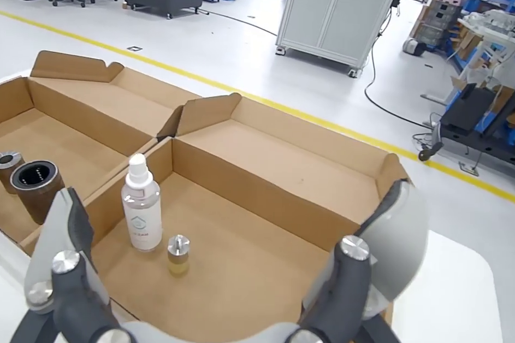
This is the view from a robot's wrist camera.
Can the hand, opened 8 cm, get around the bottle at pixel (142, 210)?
Yes.
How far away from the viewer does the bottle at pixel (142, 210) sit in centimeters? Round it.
Approximately 28 cm.
